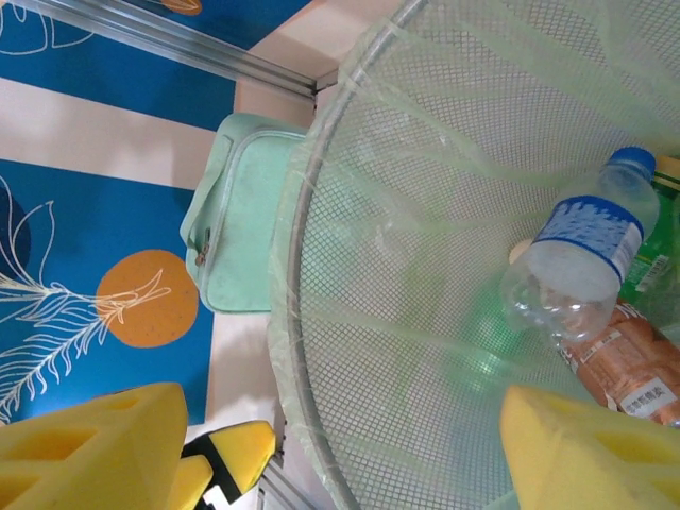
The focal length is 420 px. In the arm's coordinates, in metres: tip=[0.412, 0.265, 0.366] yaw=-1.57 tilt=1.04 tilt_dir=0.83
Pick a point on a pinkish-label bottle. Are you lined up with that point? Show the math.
Pinkish-label bottle: pixel (627, 372)
Spot straight below the gripper: (668, 354)
Offset right in the picture ≈ -0.018 m
Offset up in the picture ≈ -0.011 m
Picture right, in the arm's axes = (cos(yaw), sin(yaw)) = (cos(-1.57), sin(-1.57)) = (0.001, -1.000)
Picture up, in the arm's axes = (-sin(yaw), cos(yaw)) = (1.000, 0.001)
Move = offset right * picture right + offset up * picture up = -0.018 * (0.001, -1.000) + (-0.011) * (1.000, 0.001) = (-0.011, 0.018) m
Goal = tip + move = (0.412, 0.265) + (-0.011, 0.018) = (0.401, 0.283) m
Distance to move = sqrt((-0.011)^2 + 0.018^2) = 0.021 m
Lined up (within 0.02 m)? 0.021 >= 0.02, so no
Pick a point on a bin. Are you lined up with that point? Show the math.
Bin: pixel (292, 319)
Spot straight below the gripper: (668, 354)
Offset right in the picture ≈ -0.137 m
Offset up in the picture ≈ 0.020 m
Picture right, in the arm's axes = (cos(yaw), sin(yaw)) = (cos(-1.57), sin(-1.57)) = (0.001, -1.000)
Picture up, in the arm's axes = (-sin(yaw), cos(yaw)) = (1.000, 0.001)
Move = offset right * picture right + offset up * picture up = -0.137 * (0.001, -1.000) + 0.020 * (1.000, 0.001) = (0.020, 0.137) m
Goal = tip + move = (0.412, 0.265) + (0.020, 0.137) = (0.432, 0.402) m
Distance to move = sqrt(0.020^2 + 0.137^2) = 0.138 m
Lined up (within 0.02 m)? 0.138 >= 0.02, so no
